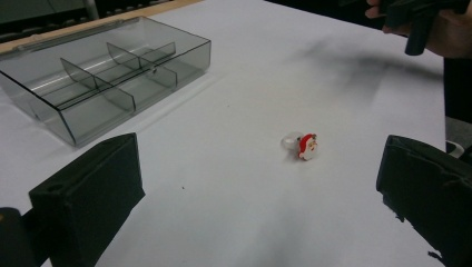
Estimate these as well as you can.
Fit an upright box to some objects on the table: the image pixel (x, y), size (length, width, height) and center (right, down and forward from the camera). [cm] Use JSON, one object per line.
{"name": "santa claus ring", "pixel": [305, 146], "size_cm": [3.4, 2.0, 2.4], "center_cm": [5.9, 0.7, 22.4]}

